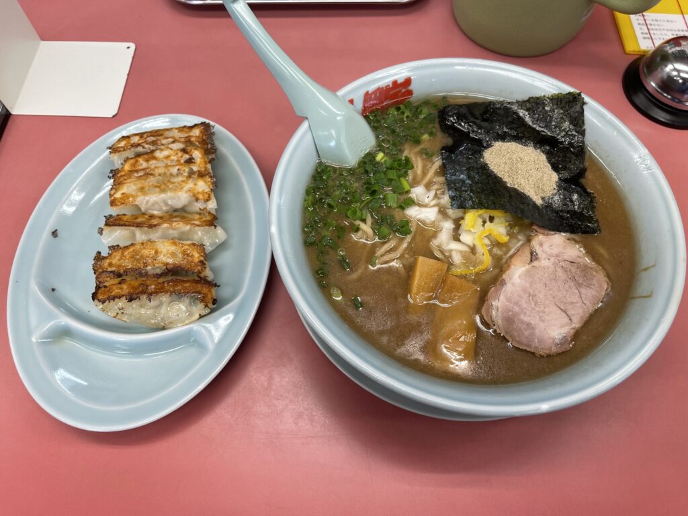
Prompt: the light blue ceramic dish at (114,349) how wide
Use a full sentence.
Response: For the light blue ceramic dish at (114,349), the width is 13.8 cm.

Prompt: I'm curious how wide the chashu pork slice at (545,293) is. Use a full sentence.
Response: The real width of the chashu pork slice at (545,293) is roughly 6.1 cm.

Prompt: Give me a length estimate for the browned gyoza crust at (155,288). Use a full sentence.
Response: The physical length of the browned gyoza crust at (155,288) comes to roughly 6.7 cm.

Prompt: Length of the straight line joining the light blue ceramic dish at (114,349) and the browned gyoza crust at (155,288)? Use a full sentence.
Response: The actual distance between the light blue ceramic dish at (114,349) and the browned gyoza crust at (155,288) is close to 4.4 cm.

